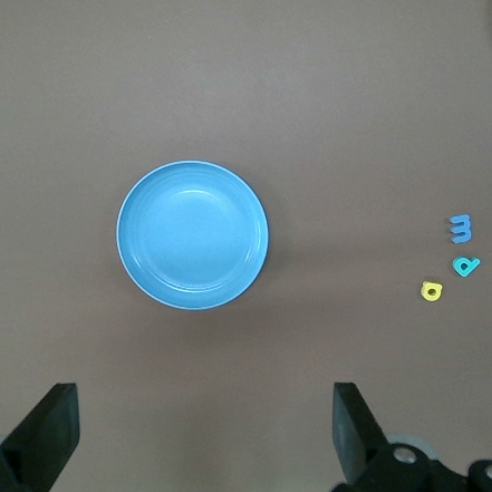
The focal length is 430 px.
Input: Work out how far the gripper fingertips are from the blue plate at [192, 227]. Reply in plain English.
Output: Distance from the fingertips to the blue plate: 42.3cm.
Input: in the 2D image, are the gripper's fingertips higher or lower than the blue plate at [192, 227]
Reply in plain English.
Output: The gripper's fingertips are lower in the 2D image.
